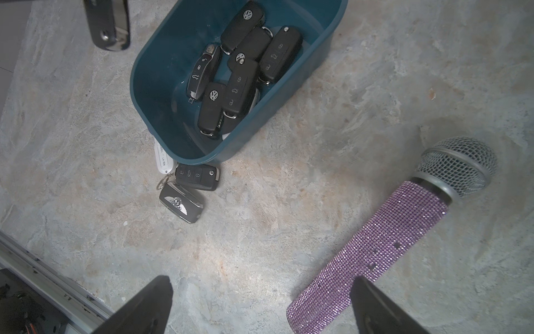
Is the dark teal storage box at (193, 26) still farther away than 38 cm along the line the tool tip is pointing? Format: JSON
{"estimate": false}
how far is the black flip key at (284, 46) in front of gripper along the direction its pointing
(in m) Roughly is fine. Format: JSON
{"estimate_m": 0.22}
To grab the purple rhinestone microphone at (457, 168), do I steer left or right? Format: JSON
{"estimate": "right"}
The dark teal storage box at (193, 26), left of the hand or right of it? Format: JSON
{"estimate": "left"}
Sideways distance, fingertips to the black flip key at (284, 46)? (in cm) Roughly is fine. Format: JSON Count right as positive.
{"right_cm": 3}
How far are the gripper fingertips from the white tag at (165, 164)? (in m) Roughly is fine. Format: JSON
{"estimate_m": 0.25}
